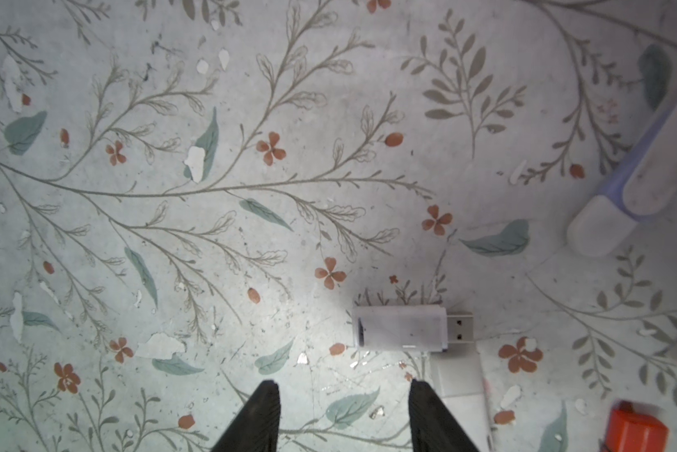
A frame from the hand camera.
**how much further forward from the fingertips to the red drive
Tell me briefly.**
Looks like 5 millimetres.

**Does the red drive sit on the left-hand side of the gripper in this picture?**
No

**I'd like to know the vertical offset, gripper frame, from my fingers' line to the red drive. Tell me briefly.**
That's 31 millimetres down, gripper frame.

